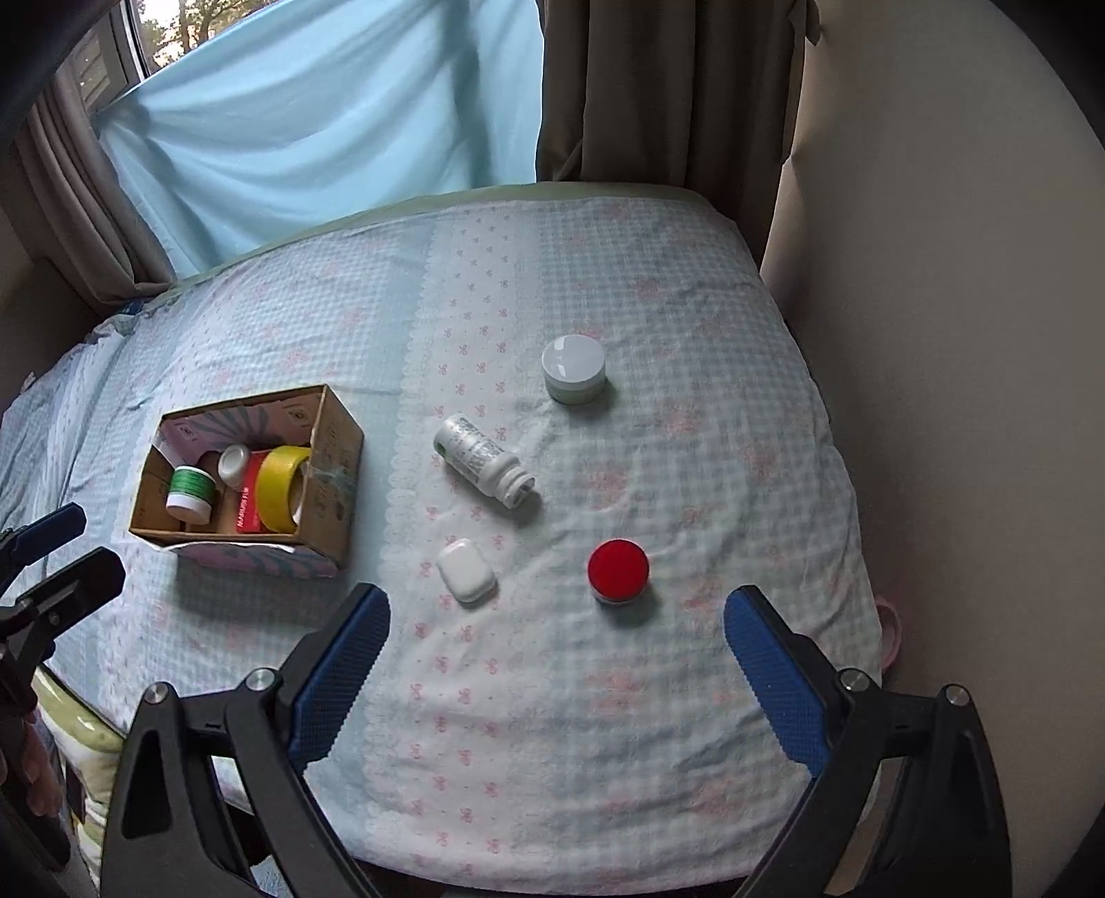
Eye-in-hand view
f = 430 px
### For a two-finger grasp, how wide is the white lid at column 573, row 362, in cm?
About 7 cm.

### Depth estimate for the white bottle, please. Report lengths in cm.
About 39 cm.

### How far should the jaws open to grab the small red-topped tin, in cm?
About 5 cm.

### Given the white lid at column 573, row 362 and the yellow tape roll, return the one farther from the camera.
The white lid.

